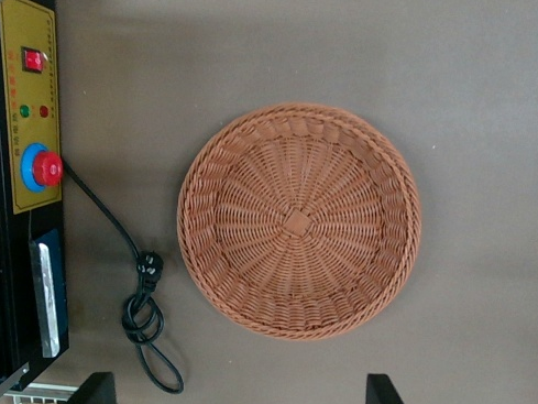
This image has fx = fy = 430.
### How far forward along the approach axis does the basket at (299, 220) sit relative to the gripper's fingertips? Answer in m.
0.392 metres

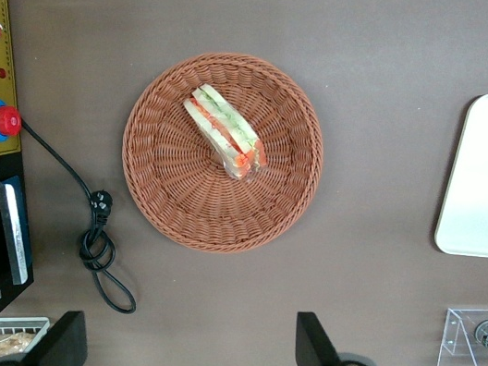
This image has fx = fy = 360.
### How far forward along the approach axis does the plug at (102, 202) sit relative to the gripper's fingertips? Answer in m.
0.411 metres

